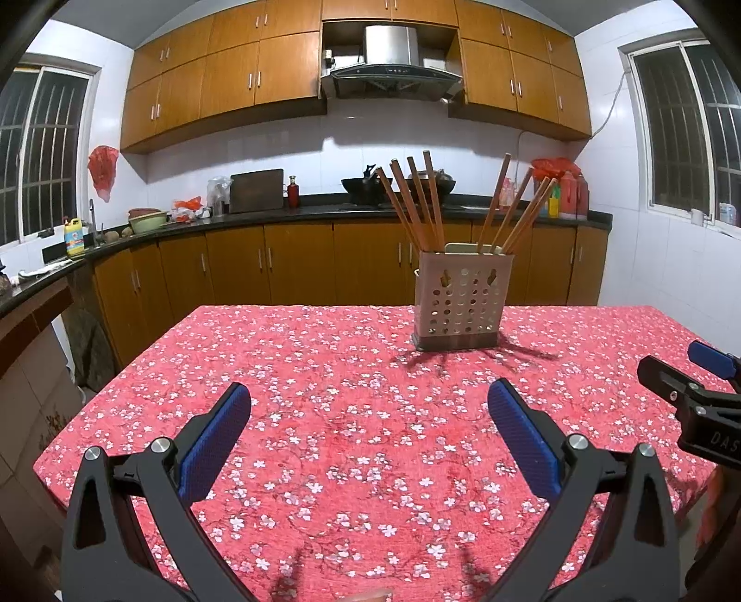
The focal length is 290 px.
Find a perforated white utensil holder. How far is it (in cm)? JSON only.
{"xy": [461, 287], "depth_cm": 36.4}
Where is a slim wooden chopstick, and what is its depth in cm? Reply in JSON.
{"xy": [407, 199], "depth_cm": 30.5}
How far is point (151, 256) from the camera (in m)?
1.34
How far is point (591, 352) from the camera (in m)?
0.36
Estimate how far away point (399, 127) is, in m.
1.76
